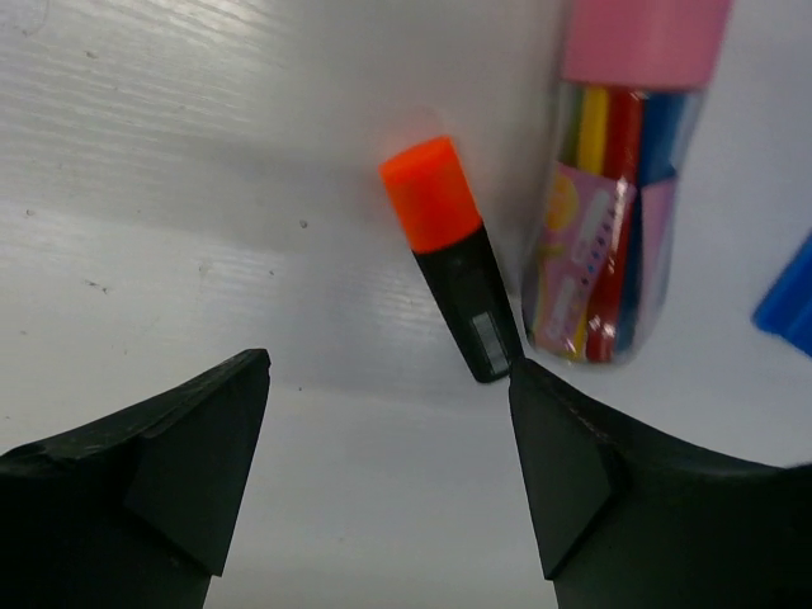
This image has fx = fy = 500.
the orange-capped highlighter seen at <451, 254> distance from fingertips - 5 cm
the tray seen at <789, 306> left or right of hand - right
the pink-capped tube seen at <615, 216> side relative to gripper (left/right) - right
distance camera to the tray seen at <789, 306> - 22 cm
